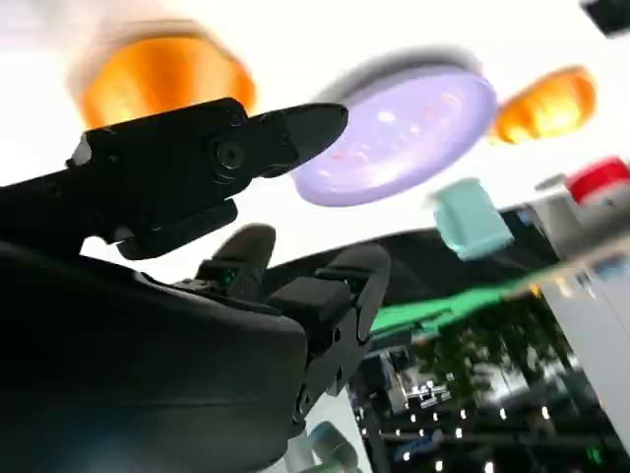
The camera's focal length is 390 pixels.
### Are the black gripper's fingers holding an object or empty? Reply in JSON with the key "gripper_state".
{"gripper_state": "empty"}

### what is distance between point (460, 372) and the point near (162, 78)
approximately 4.33 metres

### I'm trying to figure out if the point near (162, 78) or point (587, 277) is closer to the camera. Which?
the point near (162, 78)

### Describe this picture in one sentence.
A black robotic gripper reaches over a white surface holding a pale purple plate and shiny orange objects, with a tilted, blurry room in the background.

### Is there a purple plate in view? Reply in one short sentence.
Yes, there is a pale purple plate.

